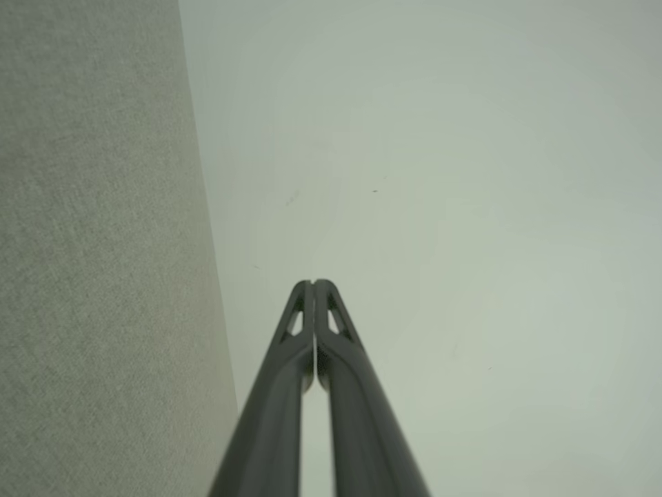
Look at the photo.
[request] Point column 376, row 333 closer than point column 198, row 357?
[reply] no
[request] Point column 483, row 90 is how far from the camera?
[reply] 0.563 m
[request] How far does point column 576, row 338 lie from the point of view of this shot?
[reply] 0.829 m
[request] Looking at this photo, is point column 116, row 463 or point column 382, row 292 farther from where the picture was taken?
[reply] point column 382, row 292
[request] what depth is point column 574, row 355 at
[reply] 0.842 m
